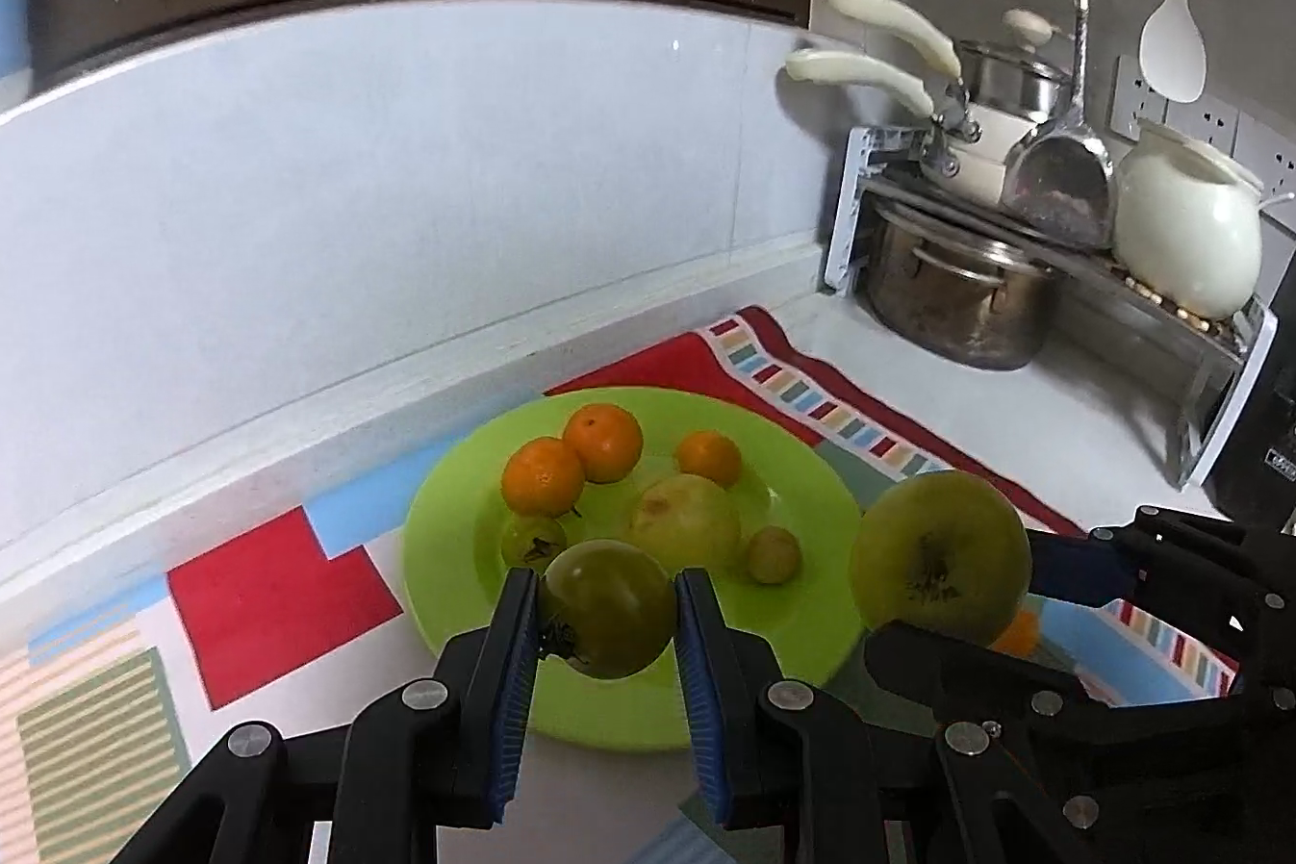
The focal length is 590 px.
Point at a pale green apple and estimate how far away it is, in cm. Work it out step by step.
Position in the image: (686, 522)
Edges: (632, 510), (741, 538)
Apparent size = sqrt((741 - 632)**2 + (538 - 510)**2) = 113 px
Actual size ~ 4.9 cm
Distance from the camera = focal length * actual size / apparent size = 590 * 4.9 / 113 = 25.6 cm
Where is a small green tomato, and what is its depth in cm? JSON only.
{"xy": [609, 621], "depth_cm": 10.4}
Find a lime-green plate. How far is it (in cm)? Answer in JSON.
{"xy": [816, 580], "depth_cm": 25.2}
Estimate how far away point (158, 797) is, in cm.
15.5
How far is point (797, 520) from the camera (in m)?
0.284
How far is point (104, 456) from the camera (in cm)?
20.9
